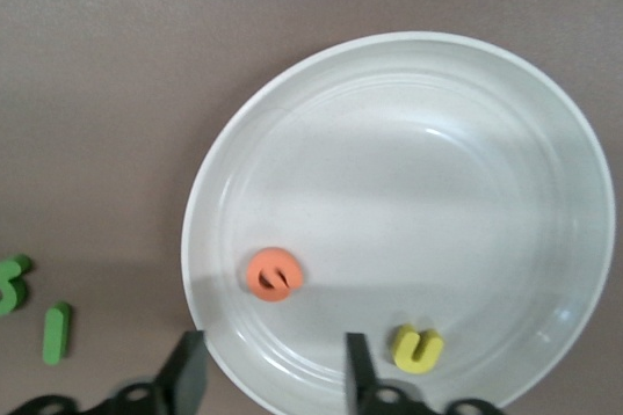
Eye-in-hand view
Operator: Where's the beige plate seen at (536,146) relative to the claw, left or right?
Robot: Right.
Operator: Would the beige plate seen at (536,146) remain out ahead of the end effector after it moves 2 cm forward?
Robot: Yes.
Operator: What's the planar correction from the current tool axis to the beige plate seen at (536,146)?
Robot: Right 11.8 cm; up 7.6 cm.
